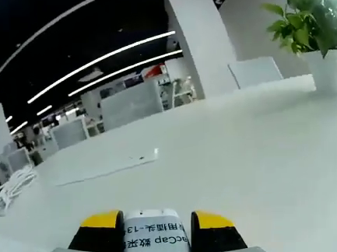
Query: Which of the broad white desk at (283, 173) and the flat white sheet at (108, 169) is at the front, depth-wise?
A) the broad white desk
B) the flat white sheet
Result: A)
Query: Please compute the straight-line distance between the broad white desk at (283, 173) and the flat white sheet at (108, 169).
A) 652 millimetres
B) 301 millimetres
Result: B)
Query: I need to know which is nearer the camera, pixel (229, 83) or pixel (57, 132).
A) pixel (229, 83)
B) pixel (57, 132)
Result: B)
